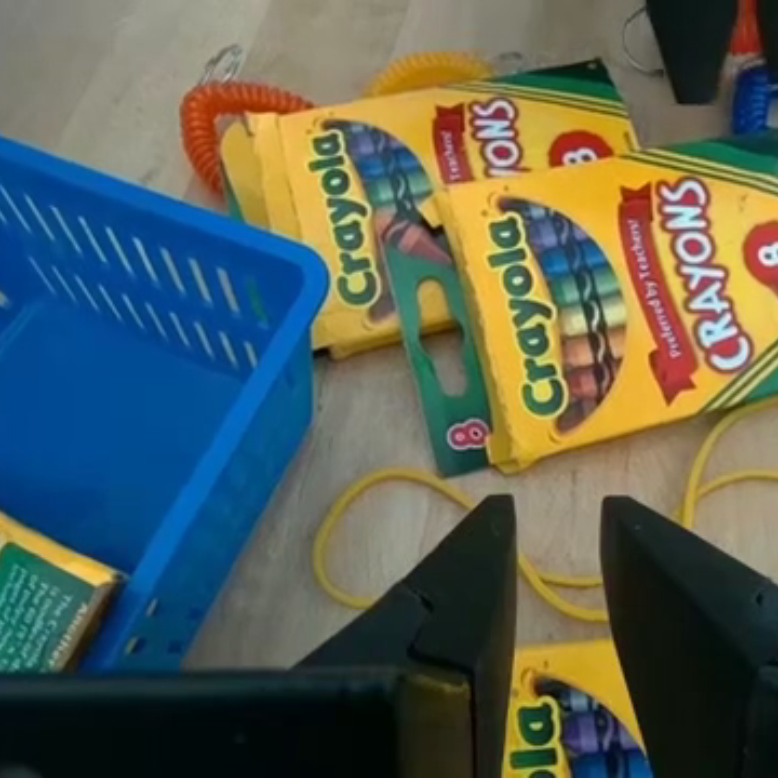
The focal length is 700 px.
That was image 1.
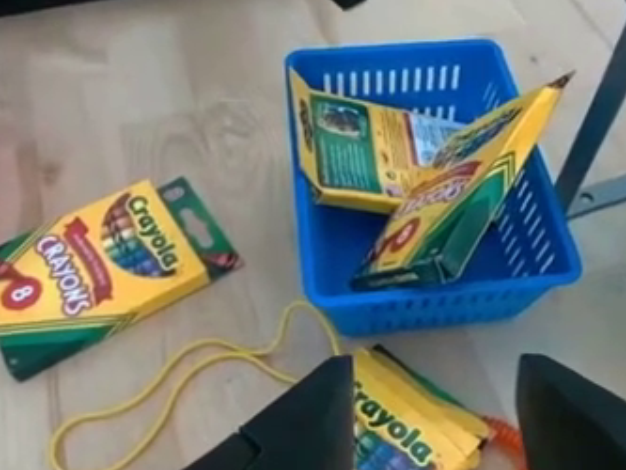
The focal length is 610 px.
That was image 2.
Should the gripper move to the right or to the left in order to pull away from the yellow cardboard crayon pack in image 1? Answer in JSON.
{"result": "left"}
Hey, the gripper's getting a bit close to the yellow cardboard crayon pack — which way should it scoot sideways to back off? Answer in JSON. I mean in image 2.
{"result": "right"}
